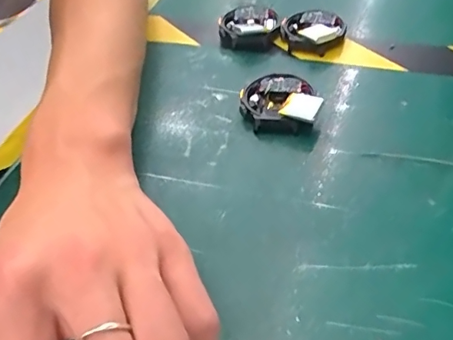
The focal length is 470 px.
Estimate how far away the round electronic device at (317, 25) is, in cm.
37.2
